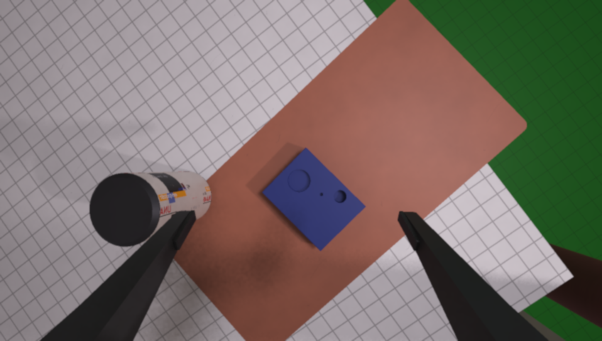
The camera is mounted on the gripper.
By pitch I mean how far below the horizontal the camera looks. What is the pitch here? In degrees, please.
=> 86
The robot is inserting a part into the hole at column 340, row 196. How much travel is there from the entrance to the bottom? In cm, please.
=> 1.0
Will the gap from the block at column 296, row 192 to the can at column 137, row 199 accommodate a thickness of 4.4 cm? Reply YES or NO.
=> YES
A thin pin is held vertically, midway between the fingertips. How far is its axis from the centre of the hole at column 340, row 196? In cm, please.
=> 3.7
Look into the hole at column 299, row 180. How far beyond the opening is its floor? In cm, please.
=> 0.5
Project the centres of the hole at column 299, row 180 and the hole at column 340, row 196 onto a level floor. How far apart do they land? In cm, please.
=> 5.2
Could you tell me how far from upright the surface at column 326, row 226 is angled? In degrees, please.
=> 90
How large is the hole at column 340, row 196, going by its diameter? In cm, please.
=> 1.5
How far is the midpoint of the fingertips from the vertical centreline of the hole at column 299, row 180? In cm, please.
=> 1.6
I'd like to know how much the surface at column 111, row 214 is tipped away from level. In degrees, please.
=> 0
